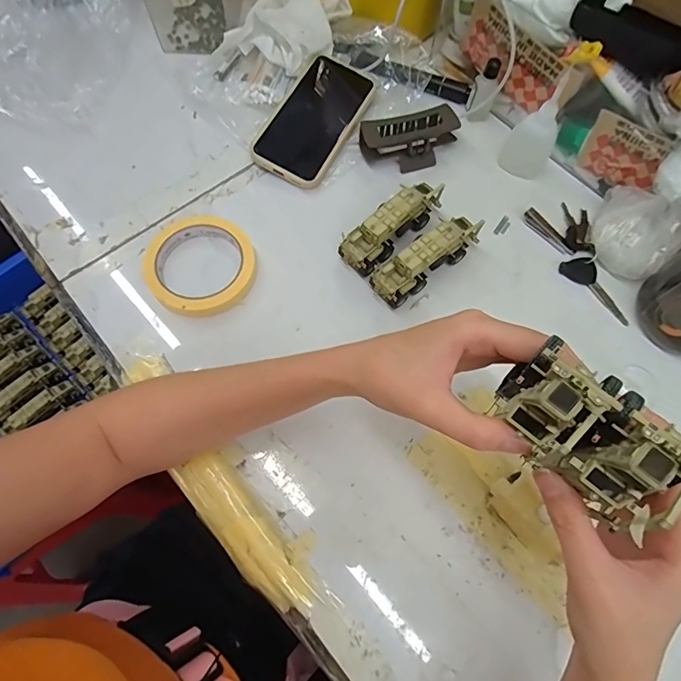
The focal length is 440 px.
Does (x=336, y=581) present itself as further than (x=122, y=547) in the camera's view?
No

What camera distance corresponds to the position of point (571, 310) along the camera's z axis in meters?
0.416

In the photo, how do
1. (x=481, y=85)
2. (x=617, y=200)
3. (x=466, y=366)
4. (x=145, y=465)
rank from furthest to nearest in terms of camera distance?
(x=481, y=85) → (x=617, y=200) → (x=145, y=465) → (x=466, y=366)

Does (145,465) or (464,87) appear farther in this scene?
(464,87)

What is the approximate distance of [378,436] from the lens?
1.222ft

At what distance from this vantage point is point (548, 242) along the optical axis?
0.446 m

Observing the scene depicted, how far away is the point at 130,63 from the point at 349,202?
310mm

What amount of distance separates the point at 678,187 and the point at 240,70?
464 millimetres

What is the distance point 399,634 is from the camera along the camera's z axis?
321mm

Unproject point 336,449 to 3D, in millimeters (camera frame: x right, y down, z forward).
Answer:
(-3, 90, 369)

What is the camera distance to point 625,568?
0.693 feet

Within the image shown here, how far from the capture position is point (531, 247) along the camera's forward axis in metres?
0.445

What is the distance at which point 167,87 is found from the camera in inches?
19.42

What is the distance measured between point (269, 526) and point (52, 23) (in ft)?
1.925

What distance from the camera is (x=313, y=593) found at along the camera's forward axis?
328mm

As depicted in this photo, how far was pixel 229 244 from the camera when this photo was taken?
0.455m

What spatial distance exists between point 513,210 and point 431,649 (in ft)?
1.323

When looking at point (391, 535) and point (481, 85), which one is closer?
point (391, 535)

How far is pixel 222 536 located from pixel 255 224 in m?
0.295

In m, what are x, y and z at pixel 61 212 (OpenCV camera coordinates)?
(-0.272, -0.125, 0.433)

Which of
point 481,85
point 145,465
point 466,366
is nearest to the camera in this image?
point 466,366

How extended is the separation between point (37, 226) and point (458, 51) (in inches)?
19.21

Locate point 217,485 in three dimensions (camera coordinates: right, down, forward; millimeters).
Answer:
(-96, 114, 347)
